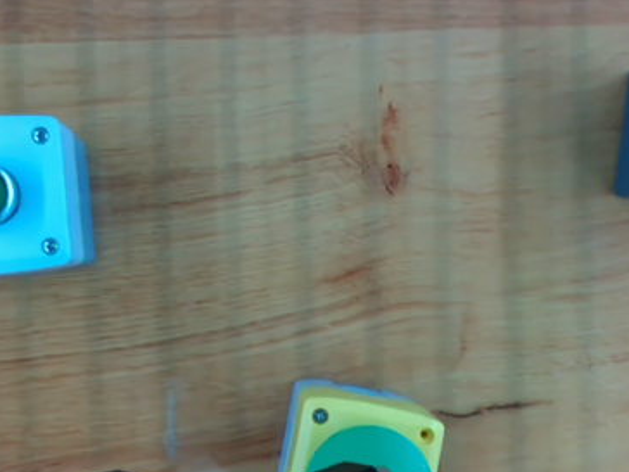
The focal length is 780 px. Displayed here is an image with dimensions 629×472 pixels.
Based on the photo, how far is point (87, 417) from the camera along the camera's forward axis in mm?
433

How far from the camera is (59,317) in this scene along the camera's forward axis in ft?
1.420

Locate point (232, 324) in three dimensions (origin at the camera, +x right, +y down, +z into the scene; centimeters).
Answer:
(-4.7, 5.1, 44.4)

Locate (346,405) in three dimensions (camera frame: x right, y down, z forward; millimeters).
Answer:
(16, 83, 384)

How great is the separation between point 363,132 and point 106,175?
0.491ft

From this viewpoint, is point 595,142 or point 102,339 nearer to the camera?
point 102,339

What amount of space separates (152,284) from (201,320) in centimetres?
3.5

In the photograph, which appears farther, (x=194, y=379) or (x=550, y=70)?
(x=550, y=70)

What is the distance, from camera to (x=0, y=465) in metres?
0.426

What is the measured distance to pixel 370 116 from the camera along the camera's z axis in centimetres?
45.7

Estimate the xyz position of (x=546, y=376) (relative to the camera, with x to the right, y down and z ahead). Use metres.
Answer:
(0.134, 0.081, 0.464)

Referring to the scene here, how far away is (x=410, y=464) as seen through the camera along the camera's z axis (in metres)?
0.366

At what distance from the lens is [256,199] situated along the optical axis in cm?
44.8

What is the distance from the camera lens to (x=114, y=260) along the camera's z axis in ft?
1.436

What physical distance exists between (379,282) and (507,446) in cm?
12.1

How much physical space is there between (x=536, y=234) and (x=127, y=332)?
0.242 m

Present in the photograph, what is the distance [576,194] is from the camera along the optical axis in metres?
0.469

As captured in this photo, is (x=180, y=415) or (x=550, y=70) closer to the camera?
(x=180, y=415)

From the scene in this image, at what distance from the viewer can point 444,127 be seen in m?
0.461

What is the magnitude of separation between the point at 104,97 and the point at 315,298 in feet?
0.546

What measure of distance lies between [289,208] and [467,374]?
14.1cm
